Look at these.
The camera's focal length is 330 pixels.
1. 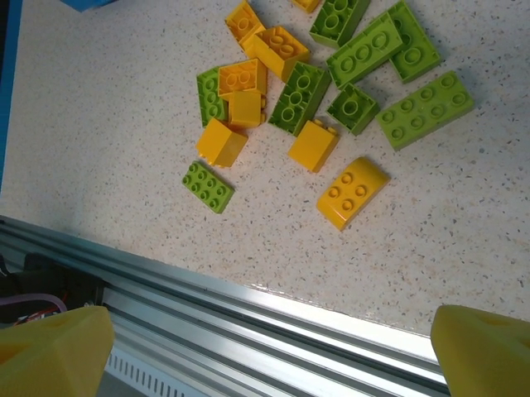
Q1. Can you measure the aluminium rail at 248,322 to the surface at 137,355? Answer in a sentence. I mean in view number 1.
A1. Between the aluminium rail at 248,322 and the surface at 137,355, the distance is 17.6 cm.

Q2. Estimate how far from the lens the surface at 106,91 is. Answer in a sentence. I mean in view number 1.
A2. The range from the camera to the surface at 106,91 is 47.2 cm.

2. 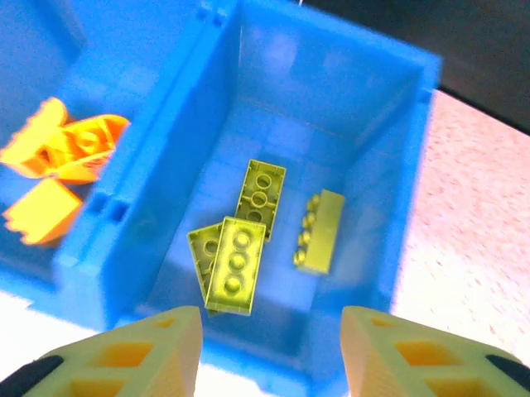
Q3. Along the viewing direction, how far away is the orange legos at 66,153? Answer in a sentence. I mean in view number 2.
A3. Seen from the camera, the orange legos at 66,153 lies at a depth of 23.7 cm.

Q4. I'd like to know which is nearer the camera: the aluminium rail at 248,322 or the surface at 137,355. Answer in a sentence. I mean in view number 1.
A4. For the aluminium rail at 248,322 versus the surface at 137,355, closer to the camera is the aluminium rail at 248,322.

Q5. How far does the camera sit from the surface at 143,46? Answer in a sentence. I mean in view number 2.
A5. The surface at 143,46 lies at roughly 28.1 cm from the camera.

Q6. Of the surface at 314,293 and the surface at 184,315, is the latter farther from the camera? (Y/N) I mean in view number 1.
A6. Y

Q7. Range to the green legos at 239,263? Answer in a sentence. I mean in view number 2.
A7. The scene depth at the green legos at 239,263 is 23.7 cm.

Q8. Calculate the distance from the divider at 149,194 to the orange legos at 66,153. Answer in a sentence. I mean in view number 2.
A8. The real-world distance between the divider at 149,194 and the orange legos at 66,153 is approximately 10.7 cm.

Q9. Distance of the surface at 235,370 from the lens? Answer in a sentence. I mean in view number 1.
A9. Looking through the camera, the surface at 235,370 is about 34.2 cm away.

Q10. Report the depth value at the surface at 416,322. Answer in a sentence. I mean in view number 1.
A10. The z-distance from the camera to the surface at 416,322 is 26.2 cm.

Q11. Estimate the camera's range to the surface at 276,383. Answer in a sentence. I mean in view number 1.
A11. From where the picture was taken, the surface at 276,383 is about 31.9 cm away.

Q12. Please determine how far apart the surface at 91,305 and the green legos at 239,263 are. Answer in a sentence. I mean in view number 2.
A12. The distance of the surface at 91,305 from the green legos at 239,263 is about 9.9 cm.

